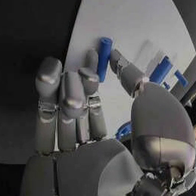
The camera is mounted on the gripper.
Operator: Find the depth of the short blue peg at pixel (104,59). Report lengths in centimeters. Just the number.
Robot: 11.7
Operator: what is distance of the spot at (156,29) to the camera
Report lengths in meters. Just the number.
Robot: 0.117
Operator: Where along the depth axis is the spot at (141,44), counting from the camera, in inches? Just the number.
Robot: 5.1
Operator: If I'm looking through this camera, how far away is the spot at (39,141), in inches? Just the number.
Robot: 3.2
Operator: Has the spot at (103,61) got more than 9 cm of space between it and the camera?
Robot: Yes.
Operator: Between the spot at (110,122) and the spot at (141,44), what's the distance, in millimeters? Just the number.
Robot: 186
